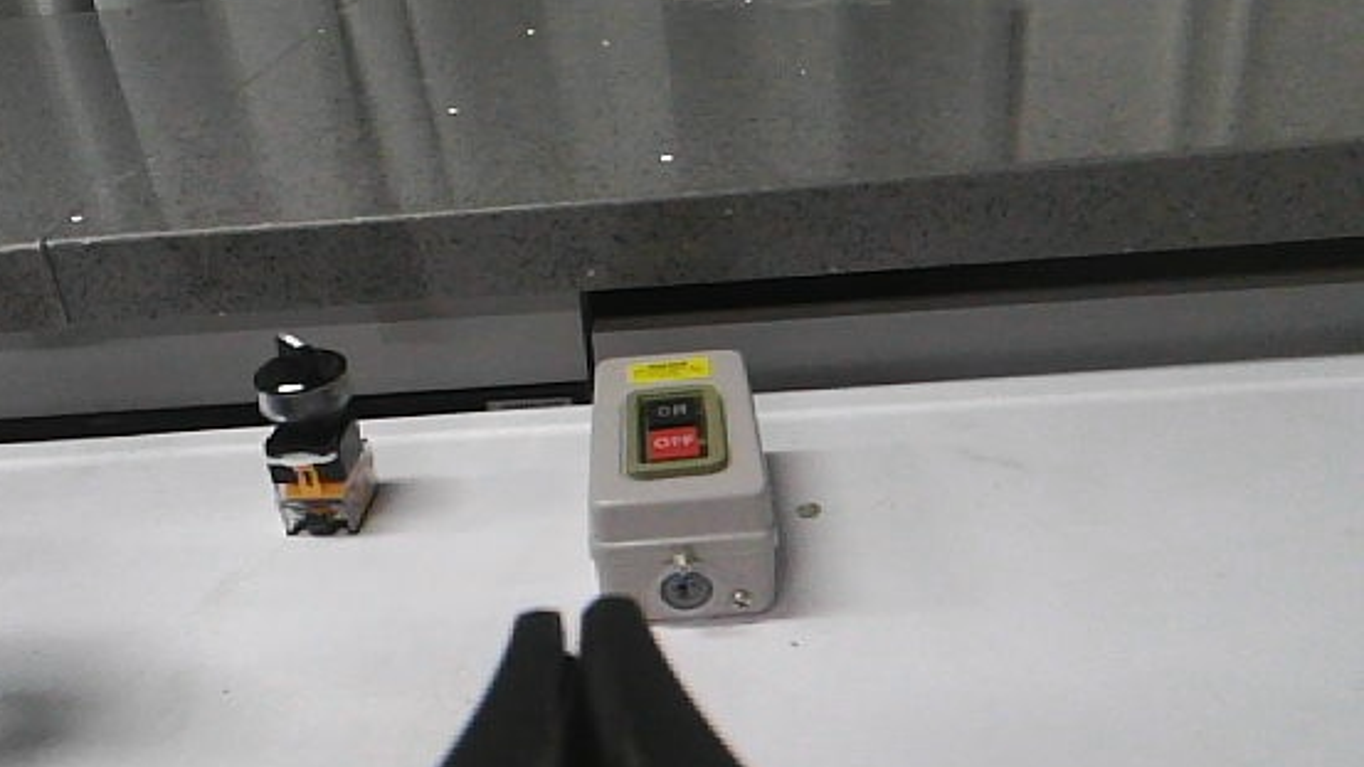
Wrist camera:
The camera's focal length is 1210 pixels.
In the real world, how long is the black-capped switch in cm? Tell me briefly.
Answer:
Along its longest axis, the black-capped switch measures 7.6 cm.
How far is it from the switch box located at (679, 487) over to the black-capped switch located at (316, 435) in cm? Use a full sentence.
Answer:
distance from the switch box to the black-capped switch is roughly 14.5 cm
Teleop here, how wide is the switch box so I can set the jaws in cm? Use a full sentence.
Answer:
The physical width of the switch box comes out to 5.8 cm.
The black-capped switch less wide than 2 cm?
Answer:
No
